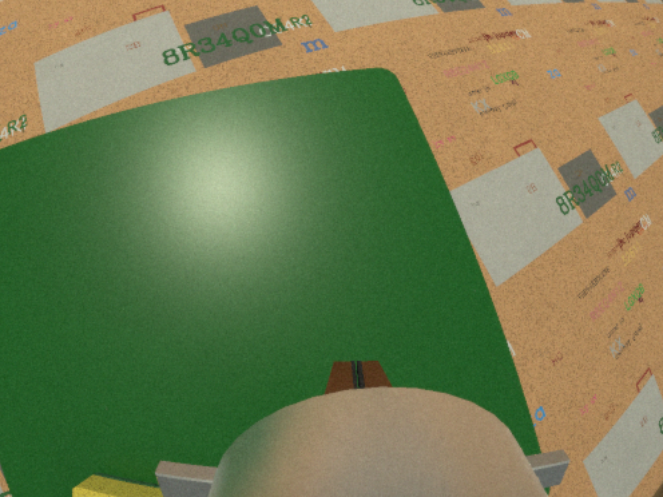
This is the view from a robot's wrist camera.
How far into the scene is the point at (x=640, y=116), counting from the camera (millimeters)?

I'd estimate 379 millimeters.

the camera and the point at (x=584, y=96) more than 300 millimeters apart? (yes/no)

Yes.

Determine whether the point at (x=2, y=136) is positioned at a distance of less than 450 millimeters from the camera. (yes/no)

Yes.

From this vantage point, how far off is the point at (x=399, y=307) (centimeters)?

That's 24.7 centimeters.

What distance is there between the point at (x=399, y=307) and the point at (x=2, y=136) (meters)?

Estimated: 0.298 meters.

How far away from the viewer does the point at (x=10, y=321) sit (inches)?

The point at (x=10, y=321) sits about 7.6 inches away.

